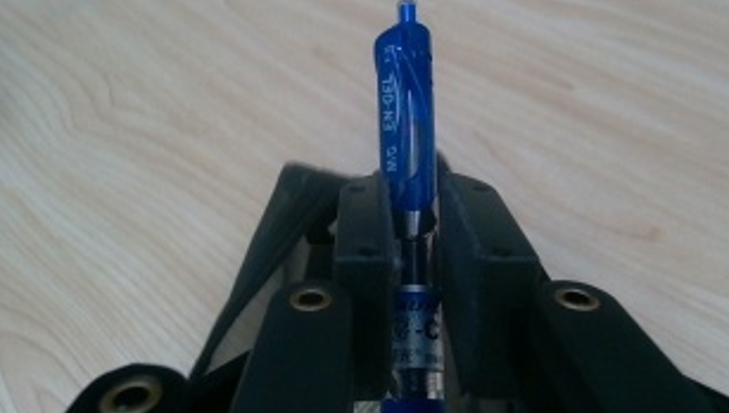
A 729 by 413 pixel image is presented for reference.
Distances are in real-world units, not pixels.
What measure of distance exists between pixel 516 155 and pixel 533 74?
0.06m

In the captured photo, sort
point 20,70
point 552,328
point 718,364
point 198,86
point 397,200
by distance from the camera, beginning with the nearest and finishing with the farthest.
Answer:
point 552,328 → point 397,200 → point 718,364 → point 198,86 → point 20,70

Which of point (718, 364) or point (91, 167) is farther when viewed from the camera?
point (91, 167)

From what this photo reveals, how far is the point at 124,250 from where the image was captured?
10.03 inches

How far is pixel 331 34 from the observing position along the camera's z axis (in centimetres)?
32.5

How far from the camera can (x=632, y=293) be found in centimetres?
21.7

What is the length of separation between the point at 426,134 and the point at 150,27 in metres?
0.31

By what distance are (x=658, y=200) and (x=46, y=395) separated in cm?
28.5

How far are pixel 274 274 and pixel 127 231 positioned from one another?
0.13 m

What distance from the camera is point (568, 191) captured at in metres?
0.25

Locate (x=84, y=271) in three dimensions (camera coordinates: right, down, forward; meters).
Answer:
(-0.137, 0.032, 0.251)

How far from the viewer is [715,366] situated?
19.8 centimetres

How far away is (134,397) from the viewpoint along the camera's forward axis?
0.201ft

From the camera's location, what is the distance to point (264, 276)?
162mm

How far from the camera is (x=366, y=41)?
317 millimetres

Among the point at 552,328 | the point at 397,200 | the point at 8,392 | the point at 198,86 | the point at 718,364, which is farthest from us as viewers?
the point at 198,86

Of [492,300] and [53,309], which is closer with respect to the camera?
[492,300]

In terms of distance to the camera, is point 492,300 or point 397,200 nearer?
point 492,300

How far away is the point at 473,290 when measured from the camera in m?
0.08

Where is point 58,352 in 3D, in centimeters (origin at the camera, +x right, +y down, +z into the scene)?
(-13.7, 6.5, 23.0)

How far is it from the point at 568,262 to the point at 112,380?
0.20 m

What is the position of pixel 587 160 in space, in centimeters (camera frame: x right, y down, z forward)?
(11.0, -2.3, 25.4)

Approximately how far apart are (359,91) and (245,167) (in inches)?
3.09
